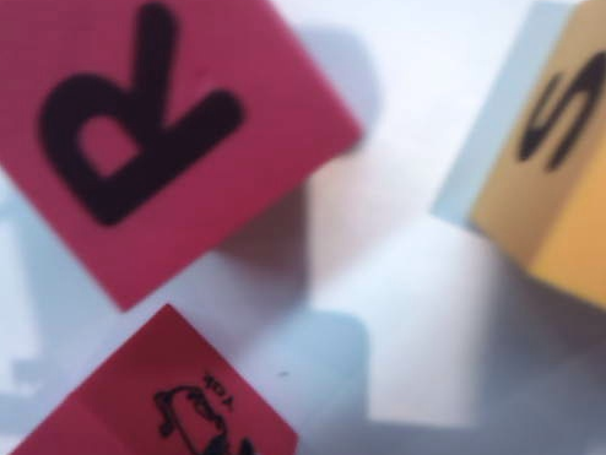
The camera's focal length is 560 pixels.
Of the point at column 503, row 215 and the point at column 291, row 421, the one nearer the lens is the point at column 503, row 215.
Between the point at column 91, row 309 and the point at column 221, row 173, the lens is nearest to the point at column 221, row 173.
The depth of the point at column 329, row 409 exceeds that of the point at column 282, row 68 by 2.6 inches.
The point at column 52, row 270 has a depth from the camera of 5.8 inches.
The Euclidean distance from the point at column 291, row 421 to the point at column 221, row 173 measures 3.5 inches.
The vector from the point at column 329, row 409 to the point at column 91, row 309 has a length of 2.7 inches.
